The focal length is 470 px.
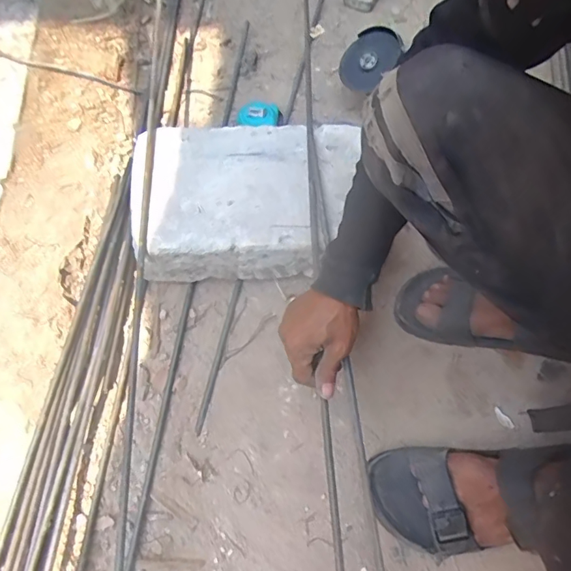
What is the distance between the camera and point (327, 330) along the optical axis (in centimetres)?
47.5

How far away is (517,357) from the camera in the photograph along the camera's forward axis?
622mm

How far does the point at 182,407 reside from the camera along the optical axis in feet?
2.00

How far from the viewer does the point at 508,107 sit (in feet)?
1.08

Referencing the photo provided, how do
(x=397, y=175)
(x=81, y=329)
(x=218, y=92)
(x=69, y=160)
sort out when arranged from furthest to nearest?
(x=218, y=92) > (x=69, y=160) > (x=81, y=329) > (x=397, y=175)

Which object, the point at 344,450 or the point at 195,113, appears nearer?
the point at 344,450

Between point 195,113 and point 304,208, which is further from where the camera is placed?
point 195,113

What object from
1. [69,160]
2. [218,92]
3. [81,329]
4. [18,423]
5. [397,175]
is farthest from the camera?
[218,92]

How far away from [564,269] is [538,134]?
0.12 meters

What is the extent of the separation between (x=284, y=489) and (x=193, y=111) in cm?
62.3

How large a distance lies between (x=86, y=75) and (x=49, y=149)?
6.48 inches

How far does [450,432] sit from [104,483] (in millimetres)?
426

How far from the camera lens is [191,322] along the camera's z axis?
653 millimetres

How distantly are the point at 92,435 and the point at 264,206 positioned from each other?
0.36 m

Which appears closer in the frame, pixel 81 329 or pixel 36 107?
pixel 81 329

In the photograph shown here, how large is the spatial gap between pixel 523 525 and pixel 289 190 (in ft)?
1.53

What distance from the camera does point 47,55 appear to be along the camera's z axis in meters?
0.82

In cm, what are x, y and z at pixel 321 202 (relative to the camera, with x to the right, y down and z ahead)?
(4.6, -10.6, 59.9)

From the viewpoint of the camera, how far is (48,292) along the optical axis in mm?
632

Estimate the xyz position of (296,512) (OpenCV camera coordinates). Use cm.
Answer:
(1.3, 26.7, 55.4)

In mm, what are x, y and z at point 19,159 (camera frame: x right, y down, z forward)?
(-407, -193, 719)

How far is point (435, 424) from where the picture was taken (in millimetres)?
593

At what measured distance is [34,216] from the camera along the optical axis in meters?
0.68
